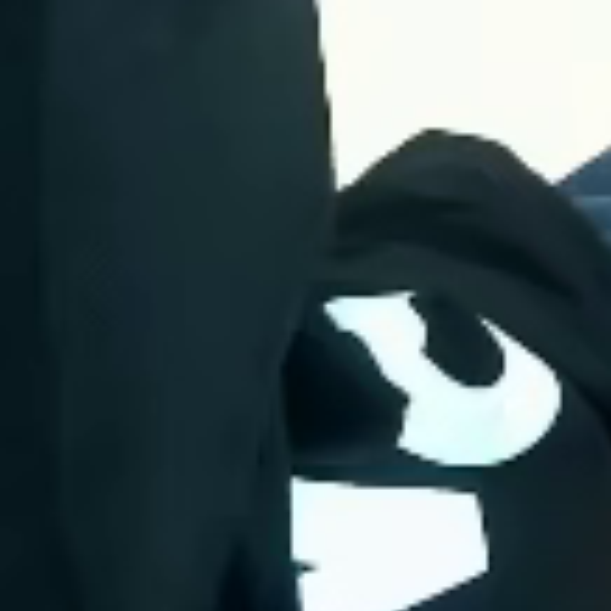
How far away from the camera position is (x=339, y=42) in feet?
1.71

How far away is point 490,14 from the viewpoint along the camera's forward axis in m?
0.54

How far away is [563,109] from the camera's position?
0.51m

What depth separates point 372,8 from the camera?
0.53m

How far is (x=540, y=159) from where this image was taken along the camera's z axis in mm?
488

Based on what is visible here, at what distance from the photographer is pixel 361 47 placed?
519 mm

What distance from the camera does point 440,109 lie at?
50.0cm
